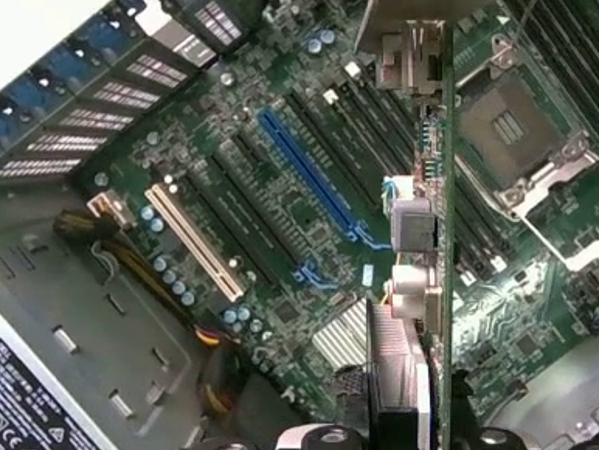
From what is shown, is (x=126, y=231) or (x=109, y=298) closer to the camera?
(x=109, y=298)

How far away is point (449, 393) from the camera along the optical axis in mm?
119

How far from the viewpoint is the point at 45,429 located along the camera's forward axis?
26.0 cm

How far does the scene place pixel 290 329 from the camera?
39.6 centimetres

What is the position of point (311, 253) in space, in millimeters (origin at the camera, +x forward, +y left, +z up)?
(390, -8, -18)

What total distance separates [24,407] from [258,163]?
0.600 ft

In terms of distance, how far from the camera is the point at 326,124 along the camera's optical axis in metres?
0.379

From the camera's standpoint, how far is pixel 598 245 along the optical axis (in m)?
0.329

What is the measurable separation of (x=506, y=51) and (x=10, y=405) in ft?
1.051

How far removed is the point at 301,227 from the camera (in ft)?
1.275

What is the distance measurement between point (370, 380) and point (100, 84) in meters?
0.211

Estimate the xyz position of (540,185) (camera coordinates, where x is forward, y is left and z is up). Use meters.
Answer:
(0.366, -0.150, 0.025)

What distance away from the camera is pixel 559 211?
1.233ft

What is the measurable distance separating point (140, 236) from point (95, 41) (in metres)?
0.155

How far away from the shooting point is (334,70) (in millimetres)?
375

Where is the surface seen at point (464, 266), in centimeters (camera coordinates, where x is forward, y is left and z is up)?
(38.2, -10.5, -2.6)

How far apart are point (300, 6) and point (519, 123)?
15.3cm

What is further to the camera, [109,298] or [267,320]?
[267,320]

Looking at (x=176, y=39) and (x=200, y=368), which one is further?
(x=200, y=368)

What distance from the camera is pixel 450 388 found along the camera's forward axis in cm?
13.1

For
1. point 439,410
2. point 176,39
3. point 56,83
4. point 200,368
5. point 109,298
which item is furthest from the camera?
point 200,368

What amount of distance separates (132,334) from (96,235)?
0.184 ft

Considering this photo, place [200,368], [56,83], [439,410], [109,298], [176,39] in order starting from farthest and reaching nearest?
[200,368], [109,298], [176,39], [56,83], [439,410]
